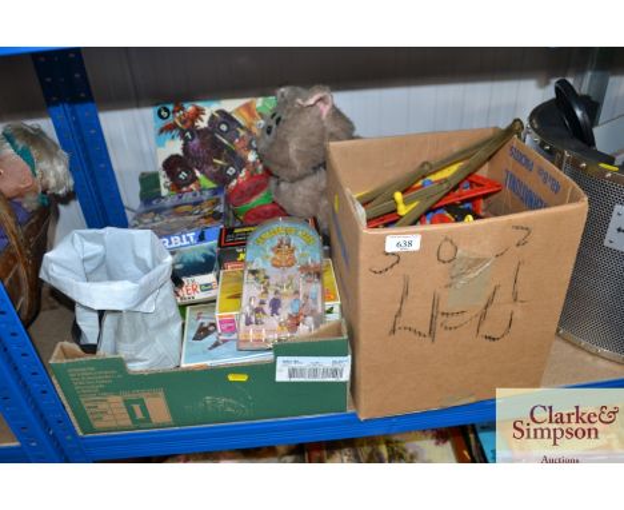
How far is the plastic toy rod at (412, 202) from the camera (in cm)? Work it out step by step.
Edge pixels: (366, 213), (448, 191)
Physical size ≈ 13.7 cm
Size in pixels = √((448 − 366)² + (213 − 191)²) = 85 px
Focal length ≈ 510 px
Depth = focal length × physical size / size in pixels = 510 × 13.7 / 85 = 82.2 cm
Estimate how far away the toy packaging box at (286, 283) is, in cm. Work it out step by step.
Edge pixels: (271, 220), (271, 347)
Physical size ≈ 21.1 cm
Size in pixels = 347 − 220 = 127 px
Depth = focal length × physical size / size in pixels = 510 × 21.1 / 127 = 84.7 cm
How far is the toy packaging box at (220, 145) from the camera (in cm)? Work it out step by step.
Edge pixels: (153, 109), (271, 108)
Physical size ≈ 25.3 cm
Size in pixels = √((271 − 153)² + (109 − 108)²) = 118 px
Depth = focal length × physical size / size in pixels = 510 × 25.3 / 118 = 109.3 cm
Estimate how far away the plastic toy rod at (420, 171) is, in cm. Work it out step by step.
Edge pixels: (362, 203), (497, 135)
Physical size ≈ 25.6 cm
Size in pixels = √((497 − 362)² + (203 − 135)²) = 151 px
Depth = focal length × physical size / size in pixels = 510 × 25.6 / 151 = 86.5 cm
